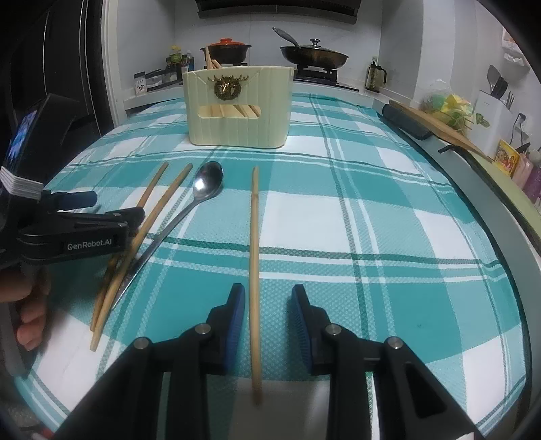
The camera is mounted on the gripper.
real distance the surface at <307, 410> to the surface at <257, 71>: 0.330 m
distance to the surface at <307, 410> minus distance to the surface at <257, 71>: -0.123 m
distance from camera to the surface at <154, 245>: 0.158 m
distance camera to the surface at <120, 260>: 0.144 m
